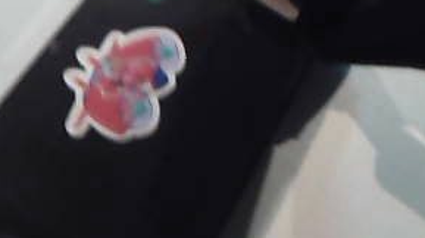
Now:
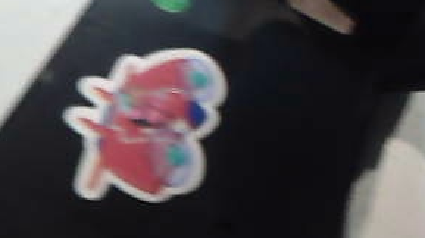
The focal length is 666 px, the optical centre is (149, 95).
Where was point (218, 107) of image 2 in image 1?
[177, 75]
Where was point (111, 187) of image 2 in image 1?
[90, 128]
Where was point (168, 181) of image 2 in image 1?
[132, 127]
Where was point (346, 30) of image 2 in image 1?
[291, 17]
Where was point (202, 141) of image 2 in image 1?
[160, 100]
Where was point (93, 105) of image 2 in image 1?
[84, 68]
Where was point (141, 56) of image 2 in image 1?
[125, 32]
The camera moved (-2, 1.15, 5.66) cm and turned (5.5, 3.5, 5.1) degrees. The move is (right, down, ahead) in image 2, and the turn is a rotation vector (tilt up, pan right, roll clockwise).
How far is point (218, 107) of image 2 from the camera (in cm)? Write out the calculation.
Same point in image 1: (177, 75)
Lens distortion: small
With the camera's turn undone = (177, 75) rotated by (-5.5, -3.5, -5.1) degrees = (137, 138)
Parallax in x = 137 - 218 = -81 px
Pixels from centre = 137 - 149 = -12 px
Depth = (focal length * move right - pixels from centre * move ahead) / parallax = (666 * (-2) - (-12) * 5.66) / (-81) = (-1332 - (-67.92)) / (-81) = -1264.08 / (-81) = 15.6 cm
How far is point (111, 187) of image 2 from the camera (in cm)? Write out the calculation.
Same point in image 1: (90, 128)
Lens distortion: small
With the camera's turn undone = (90, 128) rotated by (-5.5, -3.5, -5.1) degrees = (54, 200)
Parallax in x = 54 - 111 = -57 px
Pixels from centre = 54 - 149 = -95 px
Depth = (focal length * move right - pixels from centre * move ahead) / parallax = (666 * (-2) - (-95) * 5.66) / (-57) = (-1332 - (-537.7)) / (-57) = -794.3 / (-57) = 13.9 cm
